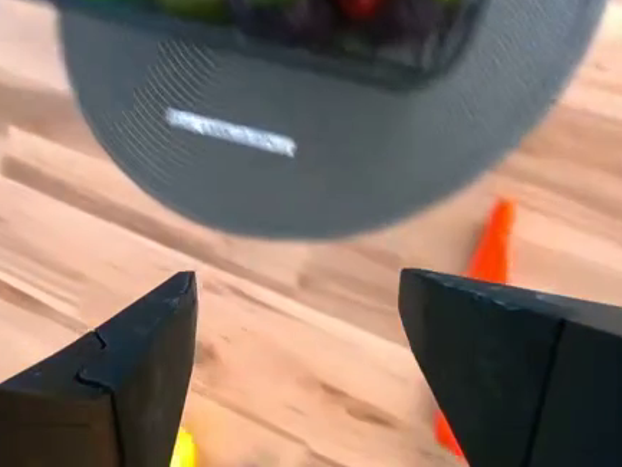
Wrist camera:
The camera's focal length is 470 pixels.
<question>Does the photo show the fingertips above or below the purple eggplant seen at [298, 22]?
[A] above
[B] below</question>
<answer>[B]</answer>
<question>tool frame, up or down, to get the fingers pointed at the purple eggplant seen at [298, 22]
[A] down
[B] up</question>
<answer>[B]</answer>
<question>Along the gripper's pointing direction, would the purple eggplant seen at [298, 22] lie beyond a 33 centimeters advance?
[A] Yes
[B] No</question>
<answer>[B]</answer>
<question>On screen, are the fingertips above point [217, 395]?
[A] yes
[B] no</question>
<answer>[A]</answer>
